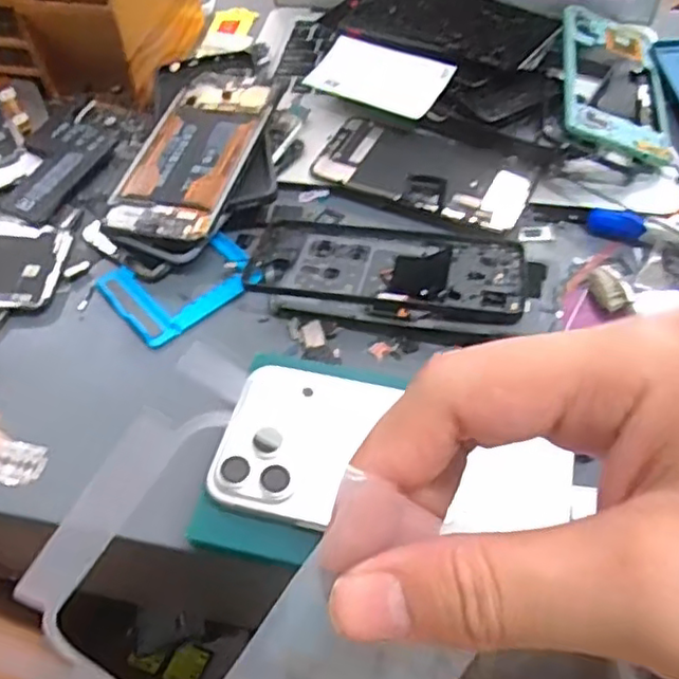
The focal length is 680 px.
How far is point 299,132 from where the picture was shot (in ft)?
1.607

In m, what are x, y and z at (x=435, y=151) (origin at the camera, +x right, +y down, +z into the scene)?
(0.067, -0.131, 0.478)

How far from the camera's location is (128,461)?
0.396m

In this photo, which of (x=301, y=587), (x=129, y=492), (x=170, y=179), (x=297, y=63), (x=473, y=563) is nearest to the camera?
(x=473, y=563)

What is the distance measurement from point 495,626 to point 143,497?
0.976 feet

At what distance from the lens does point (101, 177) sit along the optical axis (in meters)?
0.484

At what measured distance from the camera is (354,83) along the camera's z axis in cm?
50.2

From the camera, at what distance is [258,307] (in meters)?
0.411

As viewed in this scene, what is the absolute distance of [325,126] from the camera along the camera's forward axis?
0.496 m

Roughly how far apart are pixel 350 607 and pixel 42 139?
448 mm

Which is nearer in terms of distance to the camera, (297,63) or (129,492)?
(129,492)

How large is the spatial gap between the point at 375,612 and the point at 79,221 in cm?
38.9

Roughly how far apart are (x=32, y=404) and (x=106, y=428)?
1.74 inches

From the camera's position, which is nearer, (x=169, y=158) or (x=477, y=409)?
(x=477, y=409)

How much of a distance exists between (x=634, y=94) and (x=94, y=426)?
435 mm

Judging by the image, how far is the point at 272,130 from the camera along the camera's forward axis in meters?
0.486

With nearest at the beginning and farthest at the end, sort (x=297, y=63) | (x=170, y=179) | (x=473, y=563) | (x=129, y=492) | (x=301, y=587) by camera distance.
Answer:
(x=473, y=563) → (x=301, y=587) → (x=129, y=492) → (x=170, y=179) → (x=297, y=63)

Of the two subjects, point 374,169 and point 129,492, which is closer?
point 129,492

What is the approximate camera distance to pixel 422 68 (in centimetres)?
49.6

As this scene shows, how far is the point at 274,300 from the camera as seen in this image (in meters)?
0.410

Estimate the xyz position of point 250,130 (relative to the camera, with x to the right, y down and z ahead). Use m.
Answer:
(-0.060, -0.139, 0.455)

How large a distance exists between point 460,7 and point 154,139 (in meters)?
0.255

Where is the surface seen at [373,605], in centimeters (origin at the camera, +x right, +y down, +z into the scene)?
(0.8, 5.8, 15.0)
